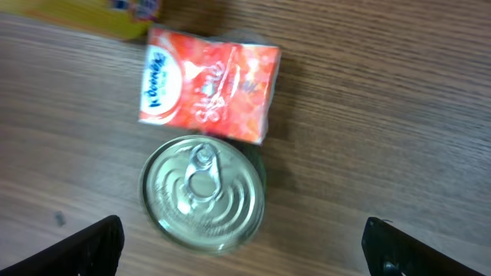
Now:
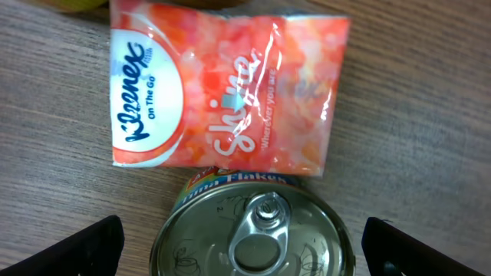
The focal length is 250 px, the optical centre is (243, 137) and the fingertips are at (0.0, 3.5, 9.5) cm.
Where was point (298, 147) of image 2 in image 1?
[244, 122]
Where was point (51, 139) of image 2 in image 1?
[116, 117]
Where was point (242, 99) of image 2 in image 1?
[213, 89]
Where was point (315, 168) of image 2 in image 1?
[255, 136]
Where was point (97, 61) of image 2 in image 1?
[141, 67]
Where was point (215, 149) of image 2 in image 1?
[197, 117]
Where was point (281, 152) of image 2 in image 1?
[234, 124]
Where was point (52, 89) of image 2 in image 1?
[117, 87]
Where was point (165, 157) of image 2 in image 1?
[168, 119]
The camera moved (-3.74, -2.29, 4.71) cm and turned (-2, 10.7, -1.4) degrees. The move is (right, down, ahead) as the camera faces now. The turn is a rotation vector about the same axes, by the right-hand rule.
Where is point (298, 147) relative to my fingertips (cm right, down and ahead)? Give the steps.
In image 1: (244, 122)
Lens distortion: small
Corrected for the turn = (244, 122) rotated by (2, -10.7, 1.4) degrees = (197, 112)
Shift in x = 197 - 298 = -101 px
Pixels from centre = 197 - 243 = -46 px
Depth = (focal length * move right - pixels from centre * move ahead) / shift = (250 * (-3.74) - (-46) * 4.71) / (-101) = (-935 - (-216.66)) / (-101) = -718.34 / (-101) = 7.1 cm
Right of the camera = (x - centre x) * depth / focal length = (298 - 243) * 7.1 / 250 = 1.6 cm
Down from the camera = (y - centre y) * depth / focal length = (147 - 137) * 7.1 / 250 = 0.3 cm
Offset = (right, down, depth) - fingertips = (1.6, 0.3, 7.1) - (0.0, 3.5, 9.5) = (1.6, -3.2, -2.4) cm
Between the fingers? no
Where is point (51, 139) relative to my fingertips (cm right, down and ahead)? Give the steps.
In image 1: (116, 117)
Lens distortion: small
Corrected for the turn = (116, 117) rotated by (2, -10.7, 1.4) degrees = (50, 101)
Shift in y = 101 - 139 = -38 px
Pixels from centre = 101 - 137 = -36 px
Depth = (focal length * move down - pixels from centre * move ahead) / shift = (250 * (-2.29) - (-36) * 4.71) / (-38) = (-572.5 - (-169.56)) / (-38) = -402.94 / (-38) = 10.6 cm
Right of the camera ≈ -8.3 cm
Down from the camera ≈ 0.1 cm
Offset = (right, down, depth) - fingertips = (-8.3, 0.1, 10.6) - (0.0, 3.5, 9.5) = (-8.3, -3.4, 1.1) cm
Between the fingers? no
